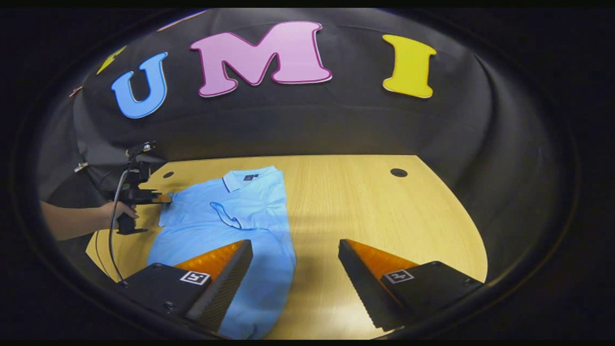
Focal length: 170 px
Q1. Is pixel column 299, row 66 nearer than 0.5 m to the camera or not?
A1. Yes

Q2. Between pixel column 378, row 226 and pixel column 340, row 193, what's closest to the camera? Answer in a sentence.
A2. Pixel column 378, row 226 is closest.

Q3. distance from pixel column 299, row 66 to pixel column 287, row 193 (m)? Answer in a sentence.
A3. They're about 0.390 m apart.

Q4. Could you estimate how far pixel column 287, row 193 is from the camera (m)? Answer in a sentence.
A4. I'd say 0.423 m.

Q5. How much farther into the scene does pixel column 268, row 155 lie than pixel column 255, row 199 (m)? Answer in a sentence.
A5. Pixel column 268, row 155 is 0.224 m farther back.

Q6. Please tell me the depth of pixel column 206, row 94 as seen from the camera. Measure in m. Tell me briefly.
A6. 0.374 m from the camera.

